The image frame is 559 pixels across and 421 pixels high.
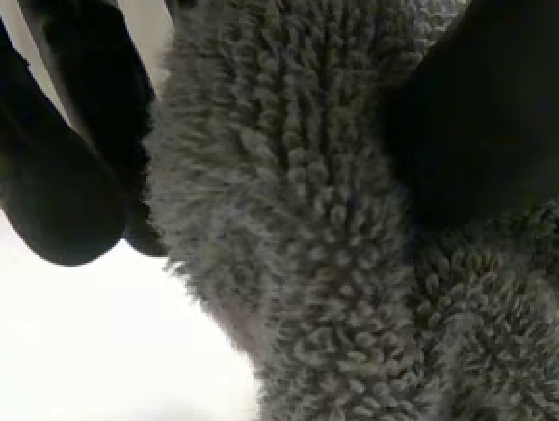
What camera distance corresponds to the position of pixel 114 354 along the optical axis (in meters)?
0.35

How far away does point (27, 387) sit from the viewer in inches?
13.18

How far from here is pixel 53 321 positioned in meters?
0.39

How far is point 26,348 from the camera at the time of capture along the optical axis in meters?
0.37

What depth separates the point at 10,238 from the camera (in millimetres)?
528

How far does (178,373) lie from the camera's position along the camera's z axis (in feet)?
1.08
